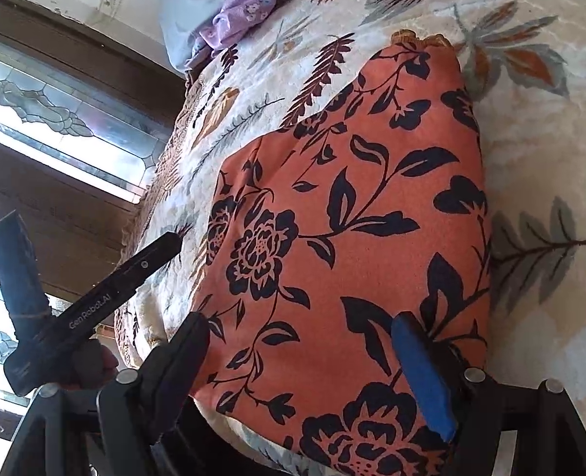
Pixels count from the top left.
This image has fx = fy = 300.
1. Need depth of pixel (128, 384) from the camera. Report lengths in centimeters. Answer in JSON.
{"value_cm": 6.8}
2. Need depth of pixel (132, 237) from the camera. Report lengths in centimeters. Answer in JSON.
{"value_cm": 64.5}
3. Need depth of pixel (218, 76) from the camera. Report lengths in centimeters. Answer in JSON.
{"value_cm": 63.4}
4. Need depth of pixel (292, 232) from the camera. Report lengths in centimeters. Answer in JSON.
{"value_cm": 19.4}
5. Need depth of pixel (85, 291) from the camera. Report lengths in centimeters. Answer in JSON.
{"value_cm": 85.6}
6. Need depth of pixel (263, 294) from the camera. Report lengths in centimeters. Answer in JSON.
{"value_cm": 19.6}
